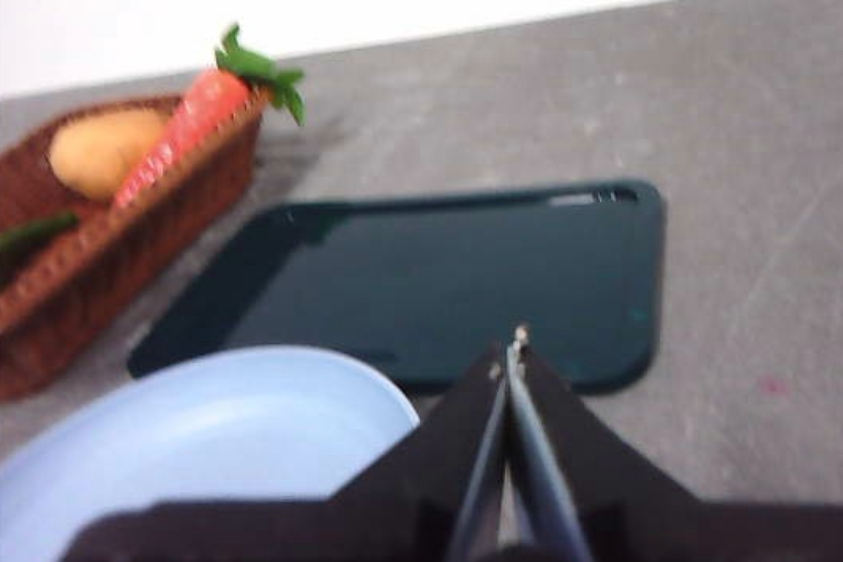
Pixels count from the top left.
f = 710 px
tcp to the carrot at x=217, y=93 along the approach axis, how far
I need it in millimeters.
about 372 mm
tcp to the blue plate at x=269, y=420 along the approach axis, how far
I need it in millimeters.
about 150 mm
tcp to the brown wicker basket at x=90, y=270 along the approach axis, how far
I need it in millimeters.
about 225 mm
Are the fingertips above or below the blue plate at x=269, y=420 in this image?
above
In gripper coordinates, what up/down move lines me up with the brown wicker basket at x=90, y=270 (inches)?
3.3 in down
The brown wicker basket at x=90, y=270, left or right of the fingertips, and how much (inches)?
8.5 in left
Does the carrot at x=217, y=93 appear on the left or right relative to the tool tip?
left
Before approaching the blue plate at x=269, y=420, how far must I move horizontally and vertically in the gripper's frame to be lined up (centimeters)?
10.6 cm left, 12.4 cm down
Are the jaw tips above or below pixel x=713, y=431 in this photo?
above
